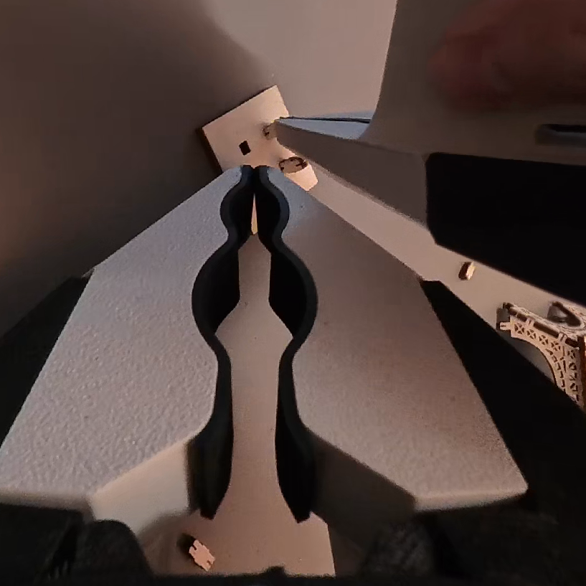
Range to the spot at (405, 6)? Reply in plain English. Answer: 10.1 cm.
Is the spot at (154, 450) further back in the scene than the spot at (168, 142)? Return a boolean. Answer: False
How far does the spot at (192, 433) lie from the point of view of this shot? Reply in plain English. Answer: Looks like 7.2 cm.
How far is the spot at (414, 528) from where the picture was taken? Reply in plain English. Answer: Estimated at 6.5 cm.
